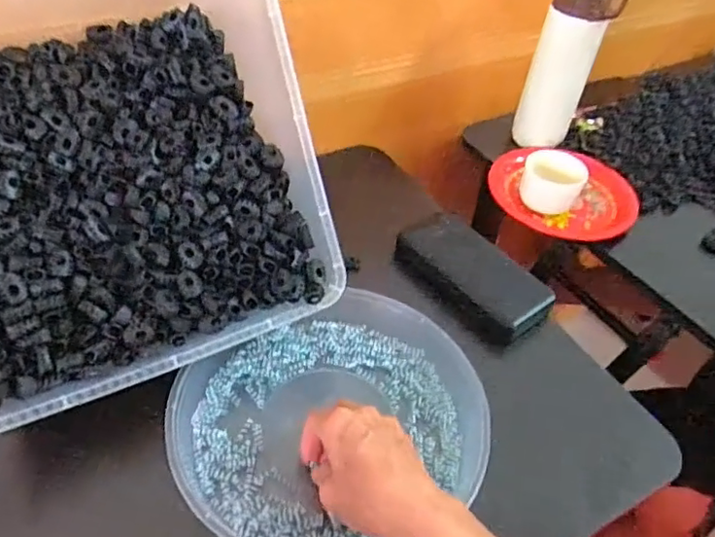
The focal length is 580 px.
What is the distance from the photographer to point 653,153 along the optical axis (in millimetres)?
743

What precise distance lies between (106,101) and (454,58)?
0.45 meters

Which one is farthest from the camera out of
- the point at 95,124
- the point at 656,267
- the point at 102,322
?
the point at 656,267

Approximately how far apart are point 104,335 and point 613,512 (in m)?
0.41

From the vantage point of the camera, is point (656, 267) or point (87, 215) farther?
point (656, 267)

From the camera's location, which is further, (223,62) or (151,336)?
(223,62)

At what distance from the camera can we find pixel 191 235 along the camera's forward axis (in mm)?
457

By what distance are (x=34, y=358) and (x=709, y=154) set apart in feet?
2.57

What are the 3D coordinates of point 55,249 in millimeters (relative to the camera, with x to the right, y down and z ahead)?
(-221, -14, 424)

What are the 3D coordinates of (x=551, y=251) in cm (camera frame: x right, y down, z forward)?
(27.6, -2.4, 84.3)

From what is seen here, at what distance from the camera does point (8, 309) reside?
1.295ft

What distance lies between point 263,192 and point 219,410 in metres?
0.18

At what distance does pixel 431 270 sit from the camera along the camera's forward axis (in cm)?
59.2

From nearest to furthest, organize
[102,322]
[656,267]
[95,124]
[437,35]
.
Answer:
[102,322]
[95,124]
[656,267]
[437,35]

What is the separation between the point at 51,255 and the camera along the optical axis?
421 mm

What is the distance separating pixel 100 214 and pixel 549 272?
621 mm

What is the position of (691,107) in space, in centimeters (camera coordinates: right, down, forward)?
(44.7, -21.6, 79.6)

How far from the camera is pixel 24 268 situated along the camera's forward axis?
411 millimetres

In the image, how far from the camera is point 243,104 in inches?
19.50

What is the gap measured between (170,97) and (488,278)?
0.33m

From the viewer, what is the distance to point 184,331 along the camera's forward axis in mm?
441

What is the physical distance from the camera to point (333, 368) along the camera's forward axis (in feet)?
1.65

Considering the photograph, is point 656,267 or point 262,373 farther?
point 656,267
